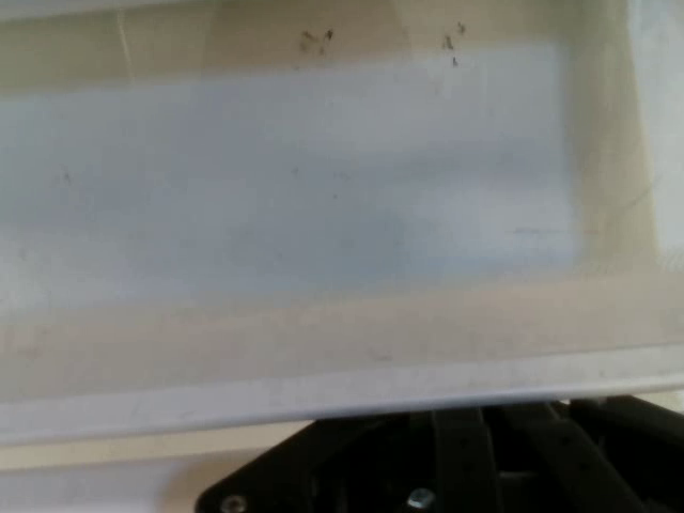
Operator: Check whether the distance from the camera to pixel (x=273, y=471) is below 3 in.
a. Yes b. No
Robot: b
